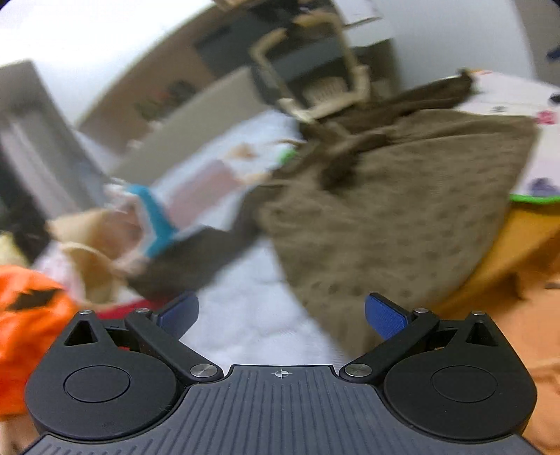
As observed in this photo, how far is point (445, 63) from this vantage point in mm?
959

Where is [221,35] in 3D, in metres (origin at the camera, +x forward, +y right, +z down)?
(1.616, -0.479, -1.554)

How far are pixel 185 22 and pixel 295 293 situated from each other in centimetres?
188.7

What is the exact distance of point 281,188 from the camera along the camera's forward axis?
17.56 inches

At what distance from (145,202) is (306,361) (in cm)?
55.3

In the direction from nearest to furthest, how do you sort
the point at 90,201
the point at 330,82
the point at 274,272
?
the point at 274,272 → the point at 330,82 → the point at 90,201

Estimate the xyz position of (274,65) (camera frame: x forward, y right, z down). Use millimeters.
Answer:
(1151, -36, -844)

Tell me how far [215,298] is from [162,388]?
0.321 metres

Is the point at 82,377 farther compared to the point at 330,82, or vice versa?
the point at 330,82

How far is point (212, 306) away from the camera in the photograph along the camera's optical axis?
0.346 m

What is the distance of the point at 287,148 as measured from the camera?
76.9cm

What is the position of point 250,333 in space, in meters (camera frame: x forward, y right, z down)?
(0.279, -0.035, 0.115)

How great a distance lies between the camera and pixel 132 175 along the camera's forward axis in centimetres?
177.8

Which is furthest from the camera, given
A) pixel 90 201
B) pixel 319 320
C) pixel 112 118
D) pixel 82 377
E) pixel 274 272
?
pixel 90 201

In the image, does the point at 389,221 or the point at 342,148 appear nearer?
the point at 389,221

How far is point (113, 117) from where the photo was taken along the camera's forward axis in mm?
1990

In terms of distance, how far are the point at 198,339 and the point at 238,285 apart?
0.095m

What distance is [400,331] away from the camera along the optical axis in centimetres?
7.8

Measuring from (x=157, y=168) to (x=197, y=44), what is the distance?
3.539 feet

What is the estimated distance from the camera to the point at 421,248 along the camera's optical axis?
232 mm

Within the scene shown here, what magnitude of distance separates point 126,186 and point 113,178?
1549 mm

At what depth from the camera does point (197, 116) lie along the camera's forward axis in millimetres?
1571
